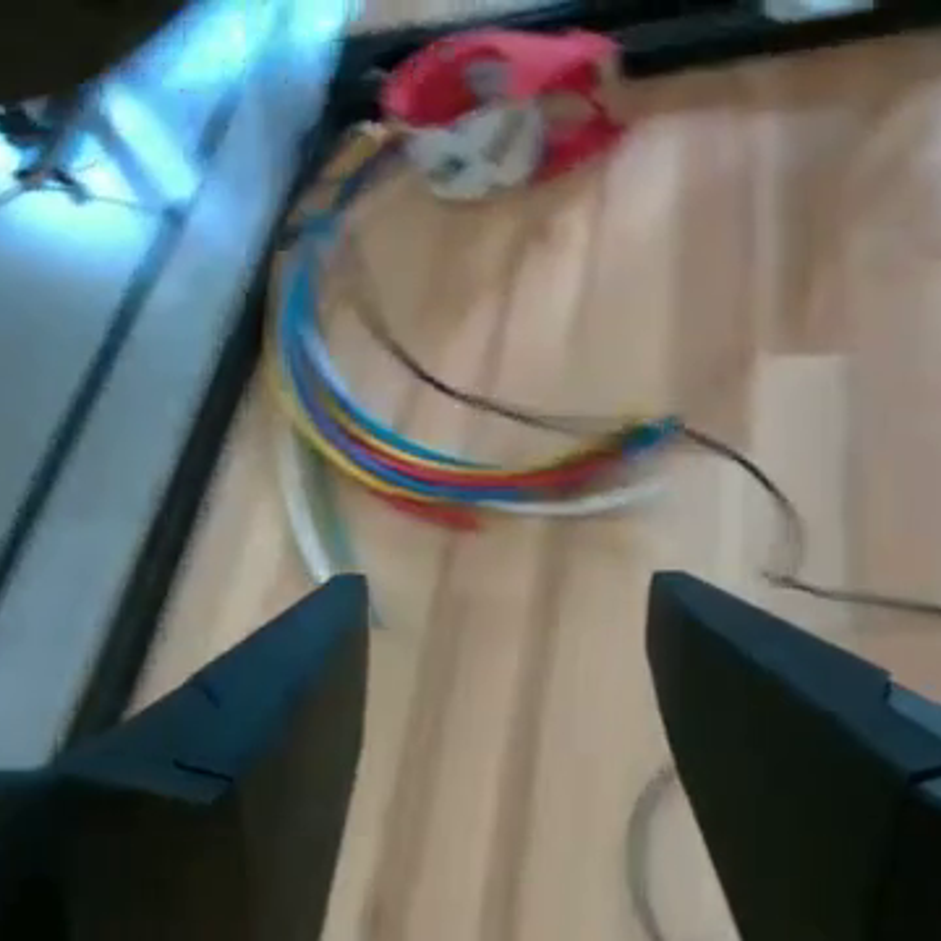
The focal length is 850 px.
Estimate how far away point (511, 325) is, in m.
0.453
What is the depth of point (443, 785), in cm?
33.5
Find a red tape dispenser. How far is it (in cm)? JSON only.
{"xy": [479, 90], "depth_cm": 51.5}
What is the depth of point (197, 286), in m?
1.969
